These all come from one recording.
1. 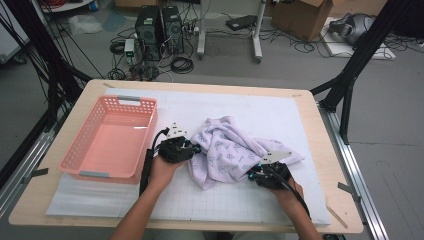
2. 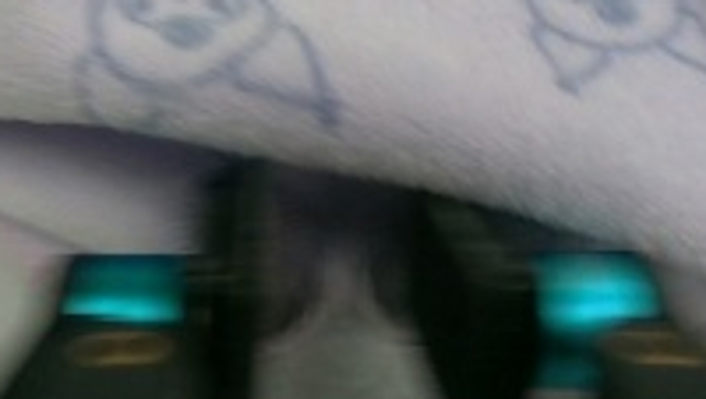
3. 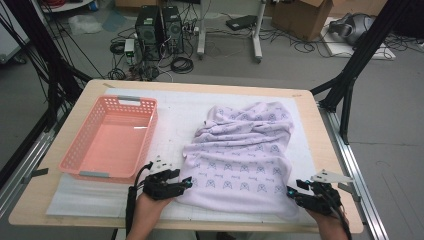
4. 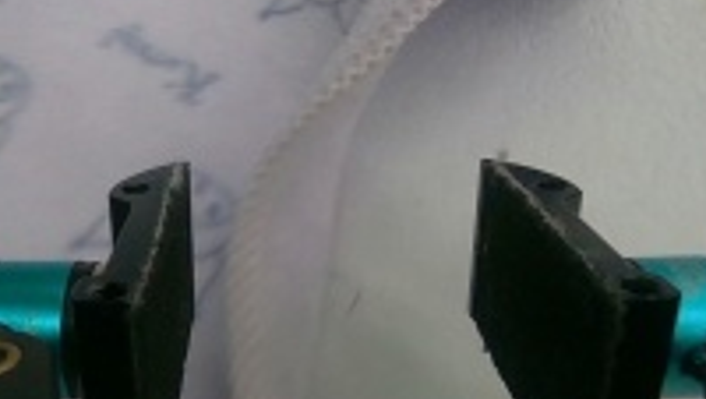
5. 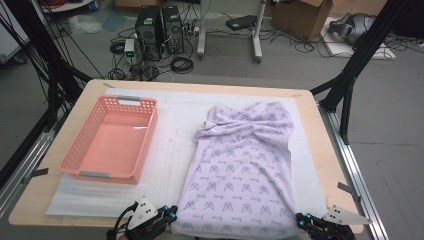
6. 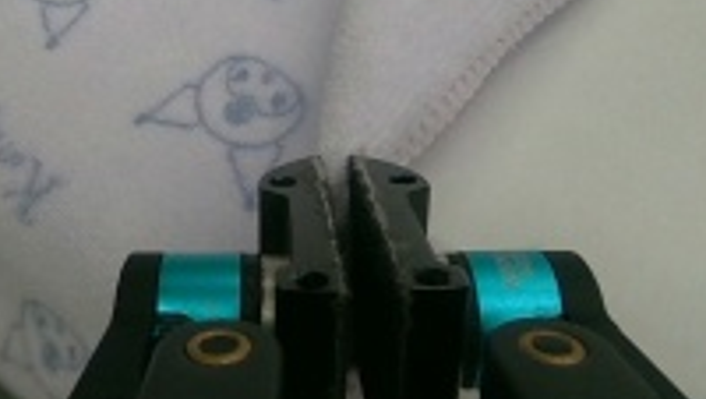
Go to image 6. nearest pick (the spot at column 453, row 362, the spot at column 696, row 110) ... the spot at column 453, row 362
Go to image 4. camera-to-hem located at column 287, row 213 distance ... 4.5 inches
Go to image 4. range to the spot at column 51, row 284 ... 3.1 inches
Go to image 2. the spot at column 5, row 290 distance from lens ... 4.0 inches
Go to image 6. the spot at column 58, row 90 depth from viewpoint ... 5.4 inches
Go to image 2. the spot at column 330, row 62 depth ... 3.3 inches
